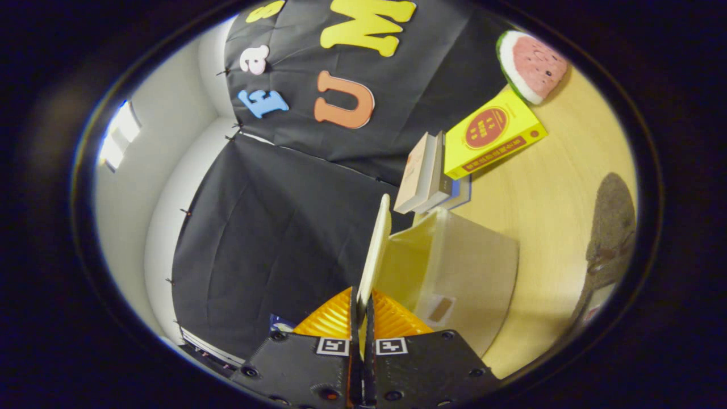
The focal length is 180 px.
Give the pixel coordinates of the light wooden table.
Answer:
(545, 193)

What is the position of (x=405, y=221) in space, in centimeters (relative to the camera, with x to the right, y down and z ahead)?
(21.3, 9.1, 105.8)

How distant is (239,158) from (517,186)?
1.659 metres

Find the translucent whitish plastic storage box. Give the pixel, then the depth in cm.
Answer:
(455, 267), 16.3 cm

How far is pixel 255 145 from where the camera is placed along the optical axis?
3.922ft

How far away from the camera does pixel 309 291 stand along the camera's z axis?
93.7 centimetres

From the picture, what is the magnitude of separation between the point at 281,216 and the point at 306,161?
44.6cm

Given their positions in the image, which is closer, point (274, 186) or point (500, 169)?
point (500, 169)

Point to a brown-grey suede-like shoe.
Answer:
(612, 227)

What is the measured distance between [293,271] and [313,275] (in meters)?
0.129

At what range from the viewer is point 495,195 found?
31.3 centimetres

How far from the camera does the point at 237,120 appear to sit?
1.088 meters

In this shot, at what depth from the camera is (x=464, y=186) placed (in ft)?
1.345

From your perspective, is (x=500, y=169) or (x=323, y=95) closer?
(x=500, y=169)

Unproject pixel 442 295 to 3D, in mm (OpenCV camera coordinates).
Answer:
(71, 97, 147)

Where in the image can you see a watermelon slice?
(530, 65)

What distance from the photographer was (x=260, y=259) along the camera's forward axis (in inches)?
37.38

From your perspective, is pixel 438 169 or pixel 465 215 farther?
pixel 438 169

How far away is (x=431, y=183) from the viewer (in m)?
0.461

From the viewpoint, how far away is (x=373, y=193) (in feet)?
3.580

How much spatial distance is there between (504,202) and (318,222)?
973 millimetres
